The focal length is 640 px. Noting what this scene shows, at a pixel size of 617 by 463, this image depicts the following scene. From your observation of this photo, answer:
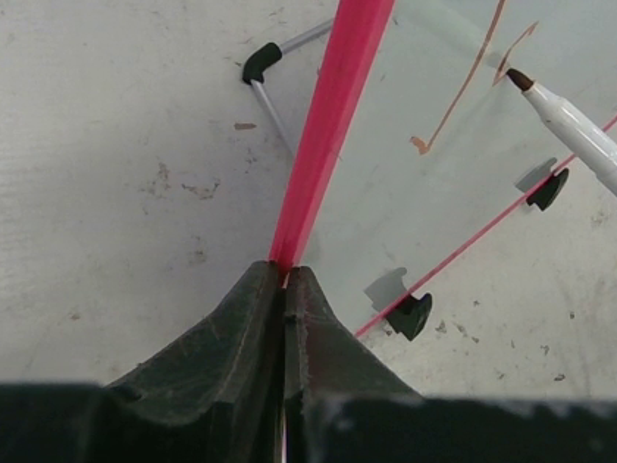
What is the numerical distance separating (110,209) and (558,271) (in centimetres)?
31.1

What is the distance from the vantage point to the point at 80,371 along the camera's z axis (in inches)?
10.81

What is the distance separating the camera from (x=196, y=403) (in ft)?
0.235

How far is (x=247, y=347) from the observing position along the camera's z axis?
0.094 metres

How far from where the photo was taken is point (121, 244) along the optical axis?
0.288 meters

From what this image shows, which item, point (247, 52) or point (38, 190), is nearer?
point (38, 190)

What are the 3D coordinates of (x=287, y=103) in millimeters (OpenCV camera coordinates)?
(-11, -69, 340)

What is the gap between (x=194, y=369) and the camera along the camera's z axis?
85 mm

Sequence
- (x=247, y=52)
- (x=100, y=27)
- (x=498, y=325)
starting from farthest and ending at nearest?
(x=498, y=325) → (x=247, y=52) → (x=100, y=27)

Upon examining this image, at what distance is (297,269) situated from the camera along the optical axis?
13.7cm

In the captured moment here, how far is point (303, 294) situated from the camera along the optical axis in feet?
0.395

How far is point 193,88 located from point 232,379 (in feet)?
0.826

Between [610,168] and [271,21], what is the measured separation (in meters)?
0.229

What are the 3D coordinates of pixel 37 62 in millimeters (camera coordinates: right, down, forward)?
(-119, -74, 275)

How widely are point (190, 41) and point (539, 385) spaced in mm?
310

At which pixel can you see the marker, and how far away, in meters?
(604, 153), 0.154 meters

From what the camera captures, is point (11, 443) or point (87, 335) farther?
point (87, 335)

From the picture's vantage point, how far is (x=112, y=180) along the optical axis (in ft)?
0.946
